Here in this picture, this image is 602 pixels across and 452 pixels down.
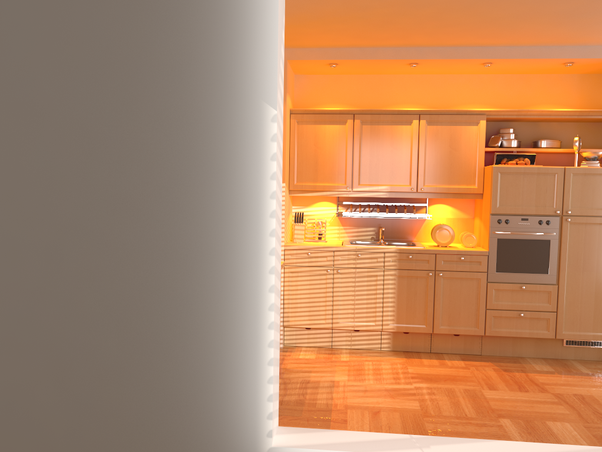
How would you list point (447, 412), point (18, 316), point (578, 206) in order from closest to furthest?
point (18, 316)
point (447, 412)
point (578, 206)

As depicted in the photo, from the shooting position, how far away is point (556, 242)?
4492 mm

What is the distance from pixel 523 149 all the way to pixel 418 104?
1.06 metres

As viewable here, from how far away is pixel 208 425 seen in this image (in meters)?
1.18

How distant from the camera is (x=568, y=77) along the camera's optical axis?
4951mm

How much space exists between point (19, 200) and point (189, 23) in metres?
0.55

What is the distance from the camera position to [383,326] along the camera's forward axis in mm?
4692

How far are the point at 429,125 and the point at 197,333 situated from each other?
4.06m

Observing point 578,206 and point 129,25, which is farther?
point 578,206

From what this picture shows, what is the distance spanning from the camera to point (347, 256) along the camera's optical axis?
468 centimetres

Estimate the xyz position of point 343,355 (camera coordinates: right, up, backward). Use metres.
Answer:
(0.37, -1.15, -4.64)

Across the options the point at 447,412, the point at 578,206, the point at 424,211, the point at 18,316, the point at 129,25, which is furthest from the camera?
the point at 424,211

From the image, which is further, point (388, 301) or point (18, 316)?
point (388, 301)

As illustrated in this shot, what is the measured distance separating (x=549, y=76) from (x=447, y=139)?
1213 mm

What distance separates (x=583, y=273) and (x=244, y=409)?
420 centimetres

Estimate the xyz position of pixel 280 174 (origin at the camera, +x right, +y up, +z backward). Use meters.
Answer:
(-0.05, 0.12, -1.19)

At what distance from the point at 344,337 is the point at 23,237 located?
3.91 m

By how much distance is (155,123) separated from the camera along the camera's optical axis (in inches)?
45.0

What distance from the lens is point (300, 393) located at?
3.76 meters

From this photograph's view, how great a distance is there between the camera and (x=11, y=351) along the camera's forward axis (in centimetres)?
121

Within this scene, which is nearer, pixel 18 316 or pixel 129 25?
pixel 129 25

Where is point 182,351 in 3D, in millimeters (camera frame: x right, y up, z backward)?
(-266, -281, -1173)

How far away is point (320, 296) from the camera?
473cm
